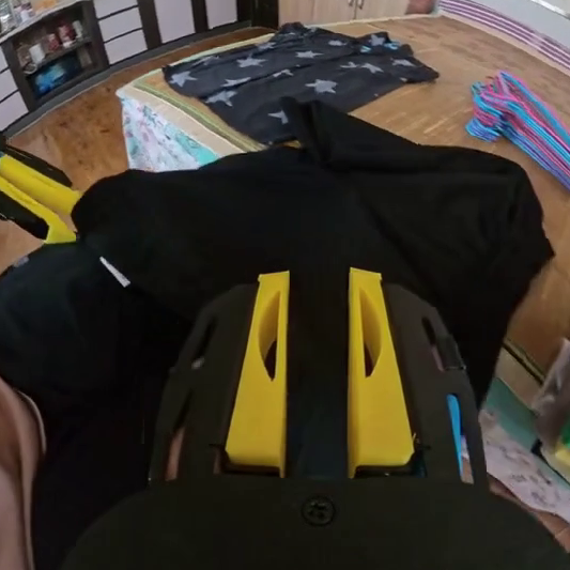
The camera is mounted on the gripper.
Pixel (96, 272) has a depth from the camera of 28.7 cm.
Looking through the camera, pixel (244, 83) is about 64.1 cm away.
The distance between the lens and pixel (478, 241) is 35.7 cm.
